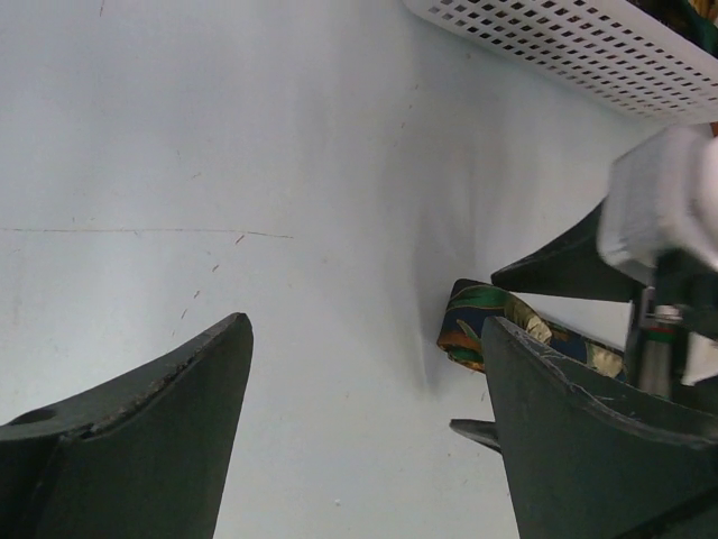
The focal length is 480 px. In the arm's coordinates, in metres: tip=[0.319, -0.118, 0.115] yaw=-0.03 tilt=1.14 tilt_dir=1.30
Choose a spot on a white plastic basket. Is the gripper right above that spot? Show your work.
White plastic basket: at (594, 42)
Going straight down, the gripper lands at: (266, 343)
Gap right in the image ≈ 0.178 m
Gap up in the image ≈ 0.184 m
Image right, in the arm's axes = (cos(yaw), sin(yaw)) = (cos(-0.03), sin(-0.03)) = (1.000, -0.030)
Image up, in the arm's axes = (-sin(yaw), cos(yaw)) = (0.030, 1.000)
Move = gap right * image right + gap up * image up = 0.178 * (1.000, -0.030) + 0.184 * (0.030, 1.000) = (0.184, 0.179) m
Goal = tip + move = (0.319, -0.118) + (0.184, 0.179) = (0.503, 0.061) m
Distance to move = sqrt(0.184^2 + 0.179^2) = 0.257 m
Lined up (within 0.02 m)? 0.257 >= 0.02, so no
